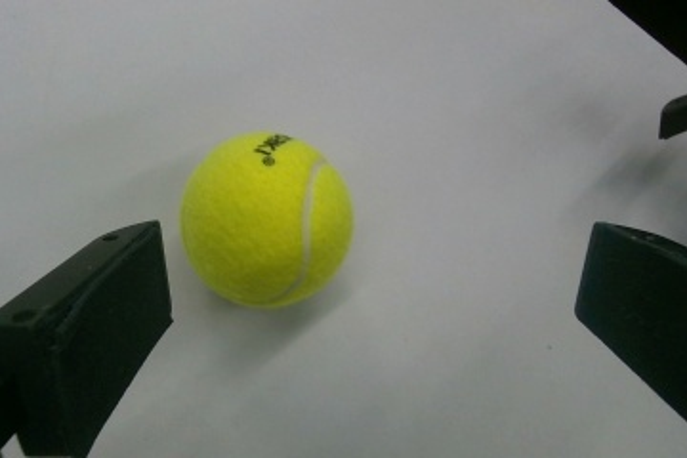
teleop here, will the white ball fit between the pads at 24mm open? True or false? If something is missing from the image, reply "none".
none
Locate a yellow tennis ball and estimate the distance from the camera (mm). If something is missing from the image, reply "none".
(x=268, y=220), 131mm
